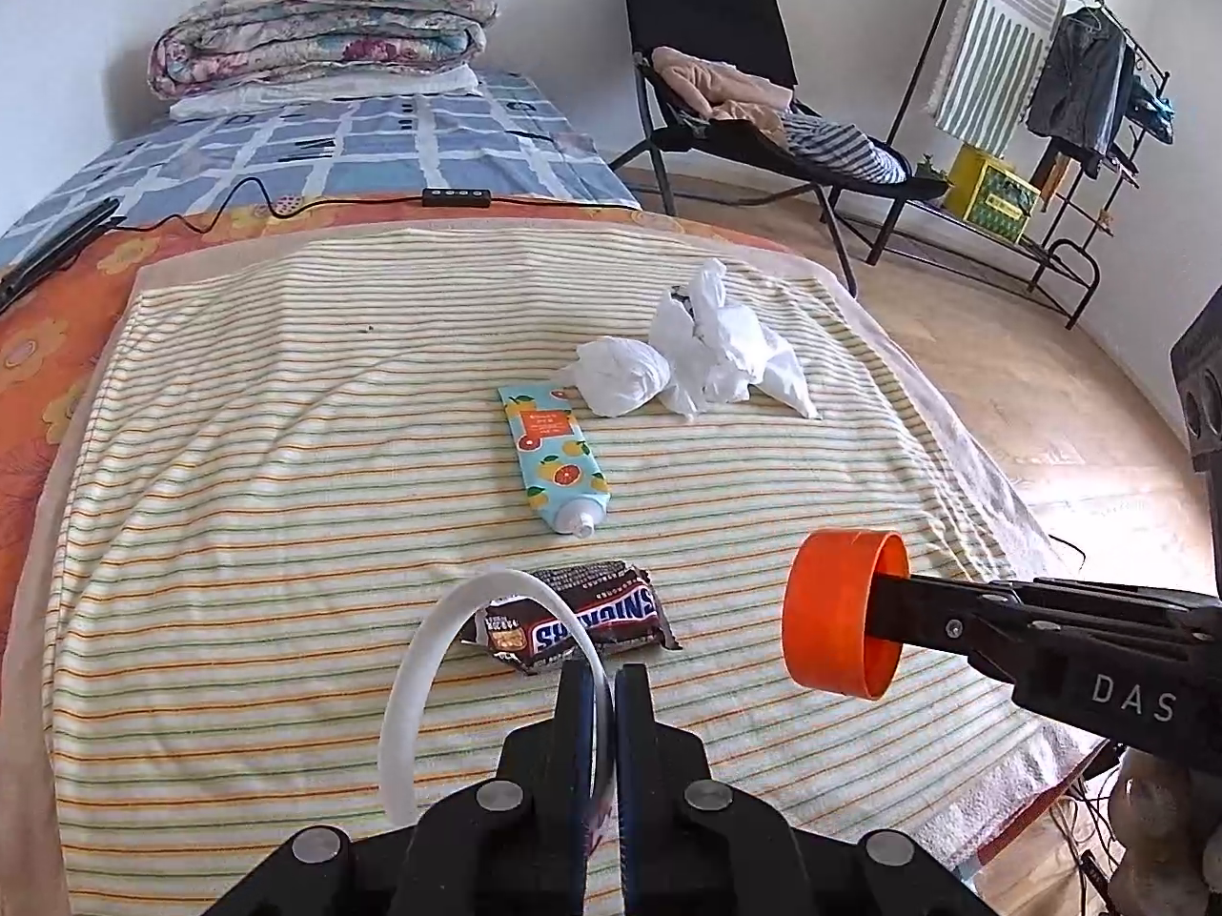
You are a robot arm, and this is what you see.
**Do you know how wide the fruit-print tube at pixel (x=561, y=478) is?
(1) 7.5 cm (2) 3.5 cm**
(2) 3.5 cm

**Along the viewing direction, how far away is the fruit-print tube at pixel (x=561, y=478)?
(1) 27.6 cm (2) 7.8 cm (3) 51.9 cm (4) 14.7 cm**
(1) 27.6 cm

